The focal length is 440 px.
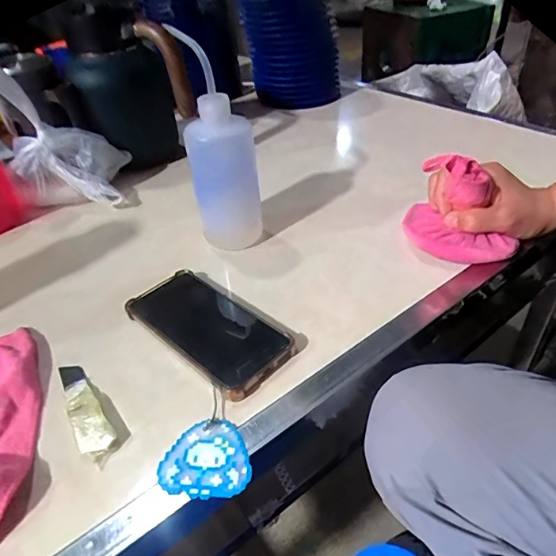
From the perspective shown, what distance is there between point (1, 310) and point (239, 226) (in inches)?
10.33

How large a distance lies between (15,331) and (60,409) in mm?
121

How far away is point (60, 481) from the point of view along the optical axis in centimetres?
30.5

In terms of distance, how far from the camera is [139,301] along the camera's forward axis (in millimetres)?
435

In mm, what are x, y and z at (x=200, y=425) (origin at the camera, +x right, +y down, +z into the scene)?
(-58, 110, 332)

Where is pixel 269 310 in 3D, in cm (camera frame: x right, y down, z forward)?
(-0.8, 3.1, 42.9)

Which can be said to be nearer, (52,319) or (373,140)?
(52,319)

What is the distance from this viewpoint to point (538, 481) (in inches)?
12.48

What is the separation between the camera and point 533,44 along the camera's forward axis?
1.71 metres

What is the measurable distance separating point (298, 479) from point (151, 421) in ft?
0.62

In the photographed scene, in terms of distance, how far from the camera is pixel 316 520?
71.0 cm

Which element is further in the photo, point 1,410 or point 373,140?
point 373,140

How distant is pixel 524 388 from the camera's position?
357 millimetres

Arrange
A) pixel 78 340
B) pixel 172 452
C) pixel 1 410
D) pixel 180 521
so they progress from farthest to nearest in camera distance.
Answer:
pixel 78 340, pixel 1 410, pixel 172 452, pixel 180 521

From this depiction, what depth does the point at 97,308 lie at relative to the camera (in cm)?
46.4

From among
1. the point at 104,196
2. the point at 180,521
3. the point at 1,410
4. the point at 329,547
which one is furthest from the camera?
the point at 329,547

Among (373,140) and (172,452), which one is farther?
(373,140)

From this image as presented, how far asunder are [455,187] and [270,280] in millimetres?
203

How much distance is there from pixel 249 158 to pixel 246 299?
0.16 meters

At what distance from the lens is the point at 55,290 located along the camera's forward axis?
0.47 metres

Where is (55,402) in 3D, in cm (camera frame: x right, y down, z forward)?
(-17.9, 10.1, 35.8)

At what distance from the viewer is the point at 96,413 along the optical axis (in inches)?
13.46

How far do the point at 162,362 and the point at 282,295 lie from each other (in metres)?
0.13
